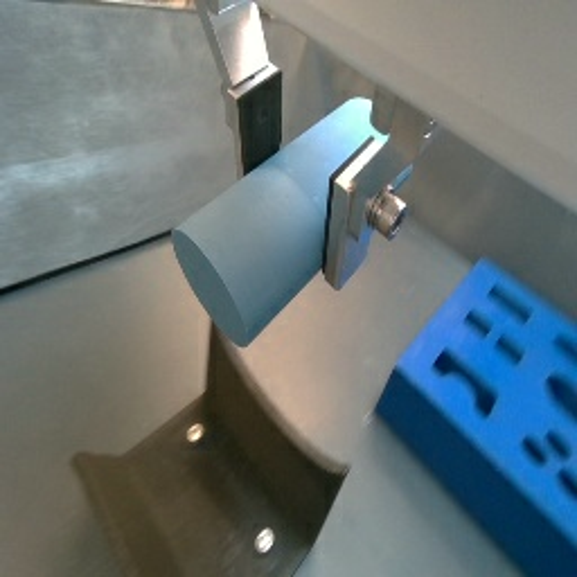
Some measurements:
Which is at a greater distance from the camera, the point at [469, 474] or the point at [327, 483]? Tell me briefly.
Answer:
The point at [469, 474] is deeper.
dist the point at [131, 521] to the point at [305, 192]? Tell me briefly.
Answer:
About 178 millimeters apart.
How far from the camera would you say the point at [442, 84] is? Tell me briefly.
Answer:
62 millimeters.
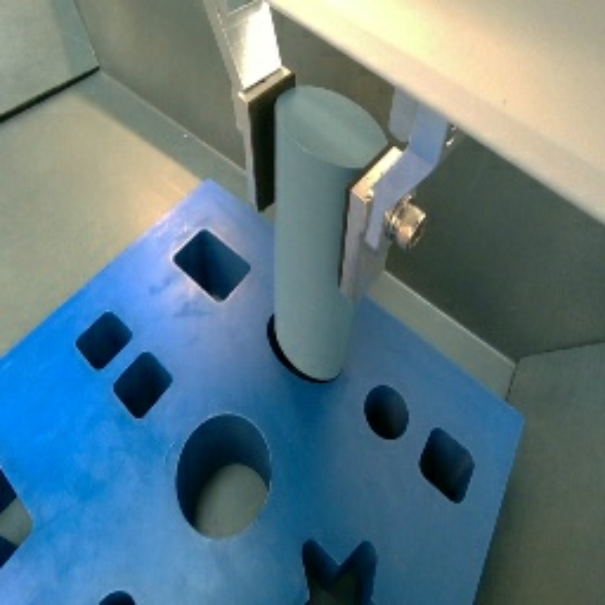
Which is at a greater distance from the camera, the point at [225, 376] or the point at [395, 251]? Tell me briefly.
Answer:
The point at [395, 251] is deeper.
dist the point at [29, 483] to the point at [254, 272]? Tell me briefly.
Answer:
About 135 millimeters apart.
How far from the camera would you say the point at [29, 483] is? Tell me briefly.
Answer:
161 millimeters.
